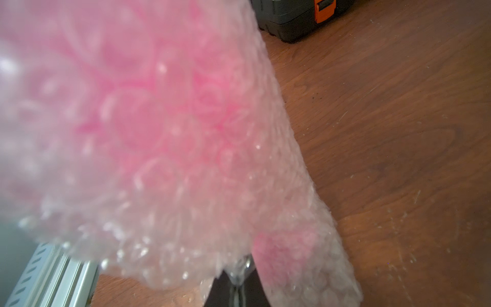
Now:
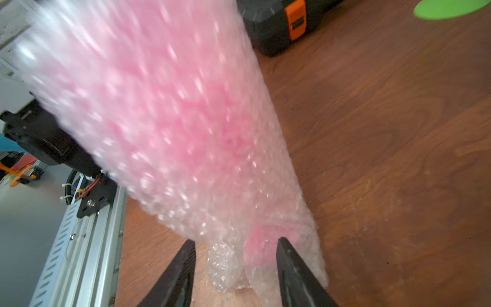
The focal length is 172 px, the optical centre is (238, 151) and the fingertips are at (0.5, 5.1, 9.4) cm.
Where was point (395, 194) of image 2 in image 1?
[462, 214]
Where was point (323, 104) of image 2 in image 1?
[354, 93]
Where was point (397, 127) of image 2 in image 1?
[462, 121]
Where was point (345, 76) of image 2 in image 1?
[384, 59]
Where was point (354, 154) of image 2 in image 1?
[396, 154]
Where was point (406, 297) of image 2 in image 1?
out of view
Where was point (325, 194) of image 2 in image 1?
[353, 203]
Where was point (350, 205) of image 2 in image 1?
[390, 222]
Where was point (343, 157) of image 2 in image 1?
[380, 158]
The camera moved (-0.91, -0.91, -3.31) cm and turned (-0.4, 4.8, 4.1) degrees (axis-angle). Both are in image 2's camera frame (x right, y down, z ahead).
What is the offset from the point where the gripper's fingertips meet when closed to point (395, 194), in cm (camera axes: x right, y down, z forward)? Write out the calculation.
In image 1: (462, 214)
Lens distortion: small
With the camera's turn undone = (462, 214) rotated by (0.4, -4.8, -4.1) degrees = (430, 193)
Shift in x = 430 - 395 = 35 px
Pixels from centre = 430 - 238 = 192 px
Depth = (focal length * move right - pixels from centre * move ahead) / shift = (172 * (-0.91) - 192 * (-3.31)) / 35 = (-156.52 - (-635.52)) / 35 = 479 / 35 = 13.7 cm
Right of the camera: about 12.6 cm
Down from the camera: about 3.2 cm
Offset = (right, down, depth) - fingertips = (12.6, 3.2, 13.7) - (0.5, 5.1, 9.4) = (12.1, -1.9, 4.3) cm
Between the fingers? no
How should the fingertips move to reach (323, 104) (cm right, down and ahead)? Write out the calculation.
In image 1: (354, 93)
Lens distortion: small
With the camera's turn undone = (354, 93) rotated by (0.4, -4.8, -4.1) degrees = (330, 87)
Shift in y = 87 - 104 = -17 px
Pixels from centre = 87 - 151 = -64 px
Depth = (focal length * move down - pixels from centre * move ahead) / shift = (172 * (-0.91) - (-64) * (-3.31)) / (-17) = (-156.52 - 211.84) / (-17) = -368.36 / (-17) = 21.7 cm
Right of the camera: about 10.8 cm
Down from the camera: about -5.5 cm
Offset = (right, down, depth) - fingertips = (10.8, -5.5, 21.7) - (0.5, 5.1, 9.4) = (10.3, -10.6, 12.3) cm
Between the fingers? no
